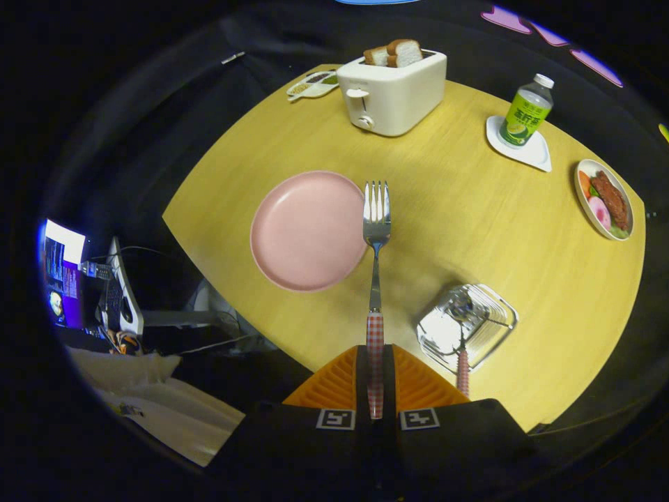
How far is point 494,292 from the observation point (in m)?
0.253

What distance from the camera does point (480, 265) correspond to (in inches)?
10.64

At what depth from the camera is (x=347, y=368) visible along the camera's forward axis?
11.0 cm

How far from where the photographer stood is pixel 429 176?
326 millimetres

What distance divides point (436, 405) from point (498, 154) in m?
0.433

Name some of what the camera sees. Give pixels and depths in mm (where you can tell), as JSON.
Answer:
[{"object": "fork", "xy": [376, 230]}, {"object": "bottle", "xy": [526, 111]}, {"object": "dish", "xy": [603, 200]}, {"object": "pink plate", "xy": [308, 230], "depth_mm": 364}, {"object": "toaster", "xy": [392, 92], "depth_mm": 243}, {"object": "wire cutlery holder", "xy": [468, 326]}]

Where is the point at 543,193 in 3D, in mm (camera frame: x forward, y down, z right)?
(251, -120, 339)

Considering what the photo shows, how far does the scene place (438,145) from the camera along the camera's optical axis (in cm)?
33.4

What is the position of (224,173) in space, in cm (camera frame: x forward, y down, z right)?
(48.5, -21.5, -27.9)

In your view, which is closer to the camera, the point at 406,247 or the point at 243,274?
the point at 406,247

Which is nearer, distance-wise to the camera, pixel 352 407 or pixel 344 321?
pixel 352 407

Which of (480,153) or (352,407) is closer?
(352,407)

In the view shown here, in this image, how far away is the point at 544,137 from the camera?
26.1 centimetres

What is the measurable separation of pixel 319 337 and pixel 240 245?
0.237 meters

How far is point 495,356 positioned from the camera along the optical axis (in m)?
0.229

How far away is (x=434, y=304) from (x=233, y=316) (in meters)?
1.367

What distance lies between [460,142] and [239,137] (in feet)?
1.777

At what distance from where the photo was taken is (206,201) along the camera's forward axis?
479mm
